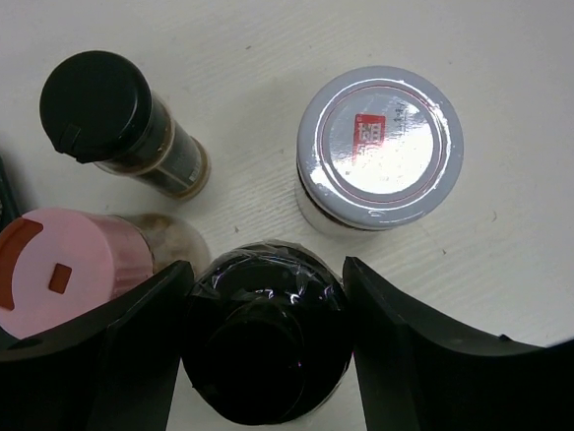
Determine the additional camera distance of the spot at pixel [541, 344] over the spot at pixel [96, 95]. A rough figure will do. Around 0.09 meters deeper.
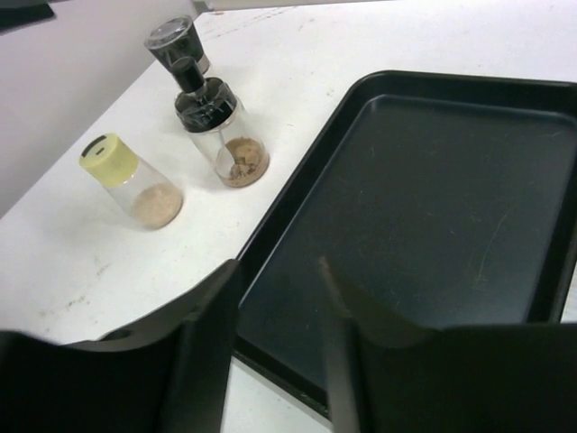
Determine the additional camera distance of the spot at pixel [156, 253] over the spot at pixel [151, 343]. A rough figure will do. Around 0.34 meters deeper.
